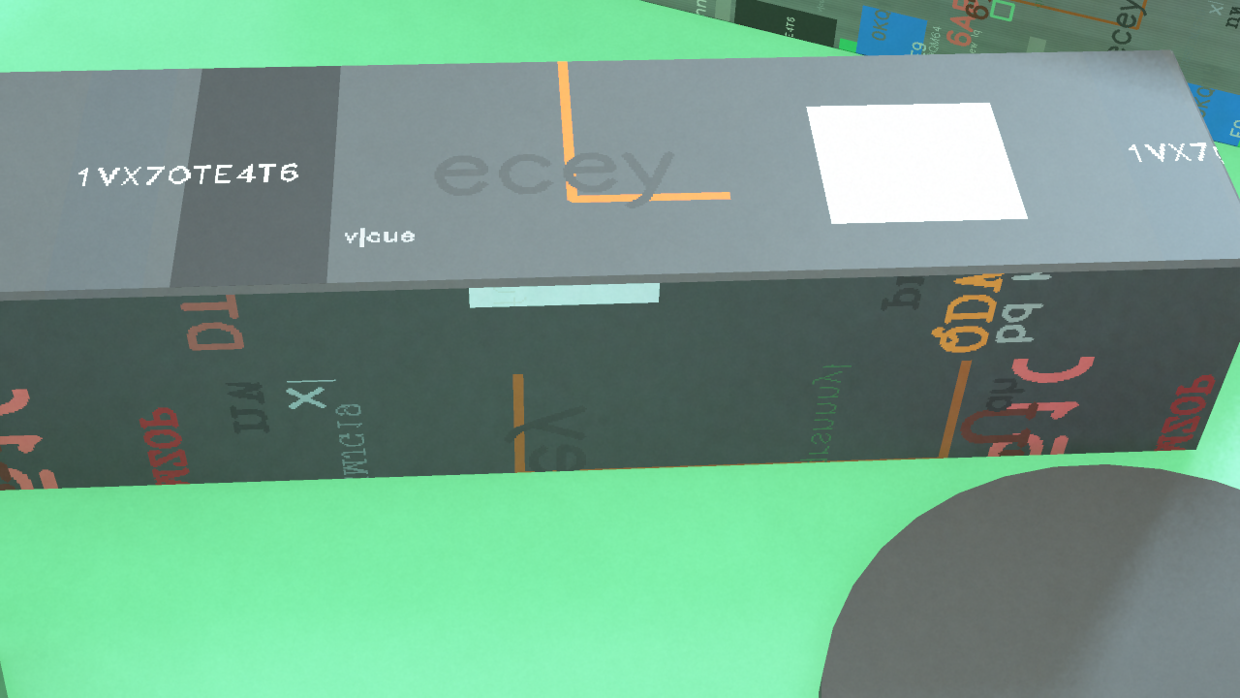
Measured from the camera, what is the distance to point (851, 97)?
25.8cm

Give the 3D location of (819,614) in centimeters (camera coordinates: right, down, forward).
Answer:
(2.7, 3.6, 24.3)

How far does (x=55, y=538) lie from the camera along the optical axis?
0.816 feet

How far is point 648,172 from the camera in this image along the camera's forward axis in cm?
24.5

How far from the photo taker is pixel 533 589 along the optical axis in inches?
9.64

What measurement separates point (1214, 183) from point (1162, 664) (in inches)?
2.61

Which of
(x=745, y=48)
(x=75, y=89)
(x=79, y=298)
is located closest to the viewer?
(x=79, y=298)

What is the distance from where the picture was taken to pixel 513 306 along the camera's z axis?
0.765 ft

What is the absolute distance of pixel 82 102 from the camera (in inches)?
9.94

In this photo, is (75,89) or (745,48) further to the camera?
(745,48)

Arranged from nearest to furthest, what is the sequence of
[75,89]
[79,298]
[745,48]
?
[79,298]
[75,89]
[745,48]

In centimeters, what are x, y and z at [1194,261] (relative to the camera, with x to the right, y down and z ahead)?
(7.6, -1.2, 23.6)

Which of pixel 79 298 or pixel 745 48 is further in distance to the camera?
pixel 745 48

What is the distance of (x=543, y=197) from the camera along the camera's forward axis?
0.792ft

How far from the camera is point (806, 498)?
25.7 centimetres

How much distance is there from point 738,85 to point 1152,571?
8.9 centimetres

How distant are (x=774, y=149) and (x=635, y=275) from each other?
0.032 metres

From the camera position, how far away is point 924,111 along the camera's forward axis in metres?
0.256

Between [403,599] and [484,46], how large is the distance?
0.123 meters

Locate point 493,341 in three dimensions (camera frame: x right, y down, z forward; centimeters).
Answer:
(-1.7, -0.1, 23.8)

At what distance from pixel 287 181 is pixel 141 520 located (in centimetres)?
5.2

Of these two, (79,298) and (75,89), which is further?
(75,89)

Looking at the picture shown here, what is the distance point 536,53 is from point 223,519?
11.6 centimetres
